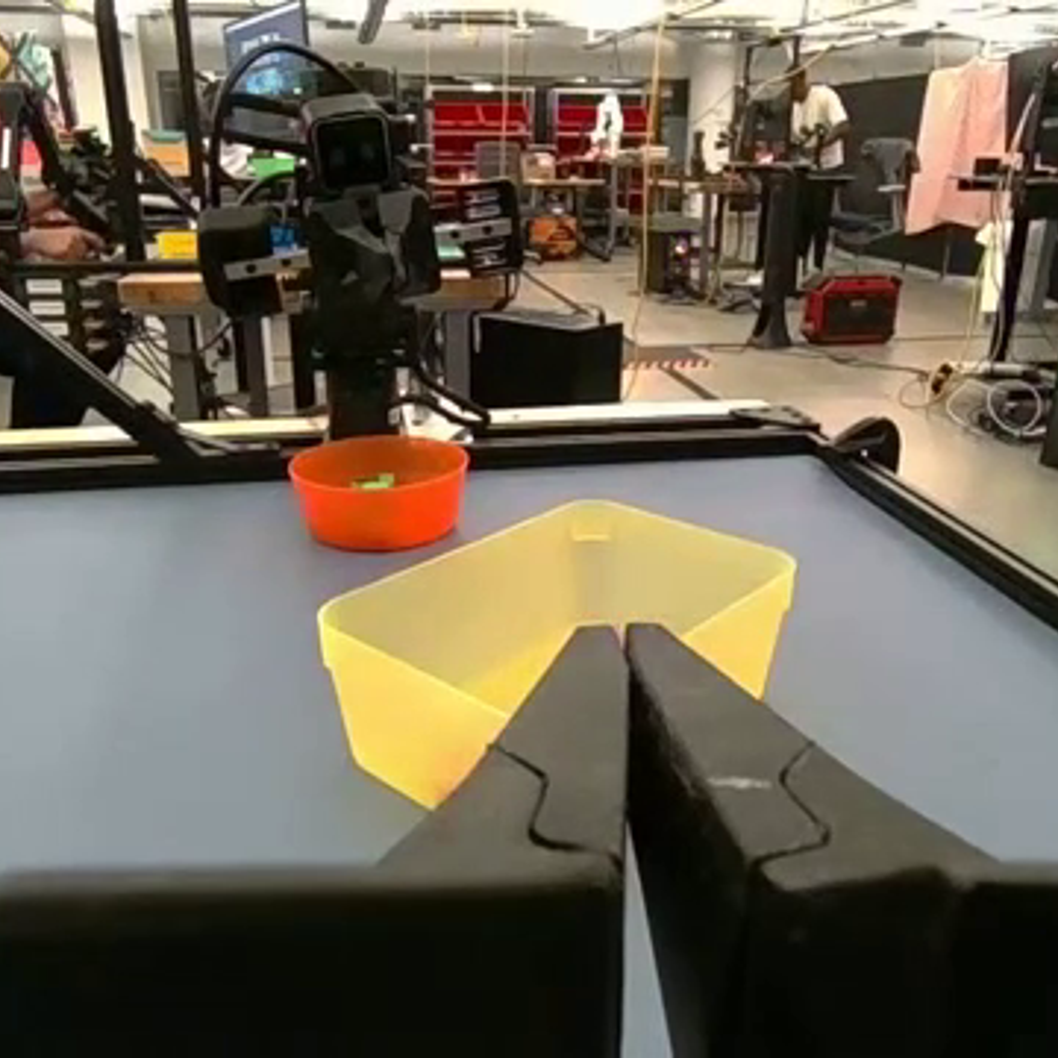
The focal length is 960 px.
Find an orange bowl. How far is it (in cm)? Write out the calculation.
Location: (415, 495)
Opposite edges: (298, 493), (459, 493)
Span in the image = 459 − 298 = 161 px
Real span ≈ 10.2 cm
Depth = focal length × real span / span in the image = 960 × 10.2 / 161 = 60.8 cm
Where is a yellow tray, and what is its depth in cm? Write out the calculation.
Location: (442, 642)
Opposite edges: (342, 710), (789, 556)
Span in the image = √((789 − 342)² + (710 − 556)²) = 473 px
Real span ≈ 20.8 cm
Depth = focal length × real span / span in the image = 960 × 20.8 / 473 = 42.2 cm
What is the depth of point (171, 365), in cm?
219.8
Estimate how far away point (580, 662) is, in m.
0.094
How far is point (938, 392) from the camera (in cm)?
428.9
